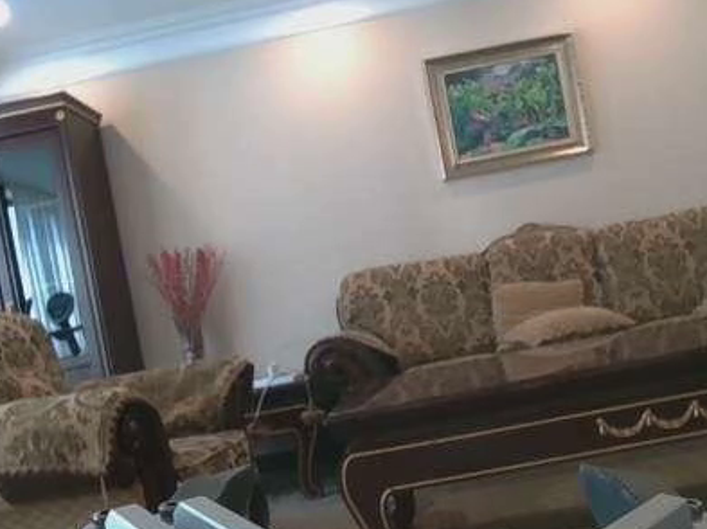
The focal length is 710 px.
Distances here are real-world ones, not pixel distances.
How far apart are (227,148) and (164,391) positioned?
1.897 m

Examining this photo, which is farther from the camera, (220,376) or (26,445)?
(220,376)

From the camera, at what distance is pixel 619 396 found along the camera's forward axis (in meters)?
1.597

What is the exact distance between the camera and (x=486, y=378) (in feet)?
5.859

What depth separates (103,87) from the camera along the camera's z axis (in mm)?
4038

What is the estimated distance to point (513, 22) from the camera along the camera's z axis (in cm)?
385.7

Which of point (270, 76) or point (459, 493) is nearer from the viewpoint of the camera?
point (459, 493)

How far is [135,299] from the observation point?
3934mm

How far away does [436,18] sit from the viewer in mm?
3897

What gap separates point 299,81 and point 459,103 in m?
0.874

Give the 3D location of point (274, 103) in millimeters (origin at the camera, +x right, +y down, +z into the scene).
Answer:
(-428, -869, 3944)

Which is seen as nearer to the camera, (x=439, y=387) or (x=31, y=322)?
(x=439, y=387)

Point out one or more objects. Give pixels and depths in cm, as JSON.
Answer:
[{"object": "table", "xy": [646, 396], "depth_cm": 159.2}]

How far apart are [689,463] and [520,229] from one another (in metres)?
1.556

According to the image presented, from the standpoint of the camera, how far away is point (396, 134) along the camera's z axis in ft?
12.701

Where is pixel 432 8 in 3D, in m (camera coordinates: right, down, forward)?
(0.428, -1.374, 3.903)

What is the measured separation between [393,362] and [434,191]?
1.224 meters

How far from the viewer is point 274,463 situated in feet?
12.131
